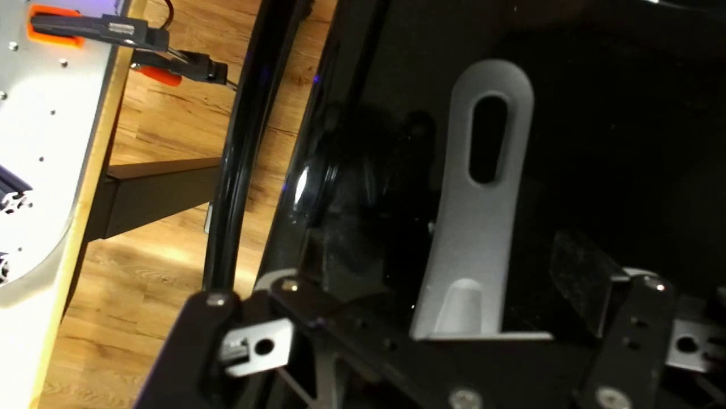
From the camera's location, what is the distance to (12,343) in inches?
14.84

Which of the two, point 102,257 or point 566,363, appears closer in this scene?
point 566,363

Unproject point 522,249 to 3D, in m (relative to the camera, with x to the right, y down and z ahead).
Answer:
(0.097, 0.027, 0.258)

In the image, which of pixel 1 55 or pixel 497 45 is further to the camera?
pixel 1 55

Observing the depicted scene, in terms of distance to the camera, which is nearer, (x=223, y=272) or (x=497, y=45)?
(x=497, y=45)

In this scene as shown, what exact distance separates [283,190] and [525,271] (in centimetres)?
15.8

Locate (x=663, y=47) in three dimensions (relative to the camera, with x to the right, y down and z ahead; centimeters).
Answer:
(17.1, -9.1, 23.9)

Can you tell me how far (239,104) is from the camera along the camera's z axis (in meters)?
0.32

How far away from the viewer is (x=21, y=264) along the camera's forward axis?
0.36 m

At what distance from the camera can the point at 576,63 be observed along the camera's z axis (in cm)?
24.2

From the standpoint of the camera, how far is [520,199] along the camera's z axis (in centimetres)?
25.4

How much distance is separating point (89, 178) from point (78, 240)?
60mm

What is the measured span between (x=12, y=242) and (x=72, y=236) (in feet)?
0.14

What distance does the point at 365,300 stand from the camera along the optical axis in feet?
0.86

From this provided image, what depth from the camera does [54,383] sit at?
1.26 meters

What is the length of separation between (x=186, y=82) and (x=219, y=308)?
116.9cm

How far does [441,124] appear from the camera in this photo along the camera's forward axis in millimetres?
248
